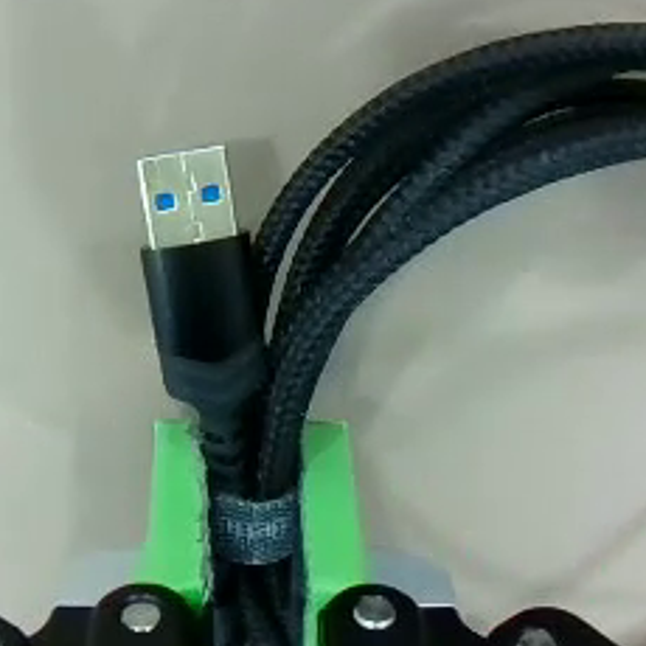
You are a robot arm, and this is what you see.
Say the depth of the silver USB plug.
=> 12.7 cm.
Would a ruler show the silver USB plug as wider than 3 cm?
=> No.
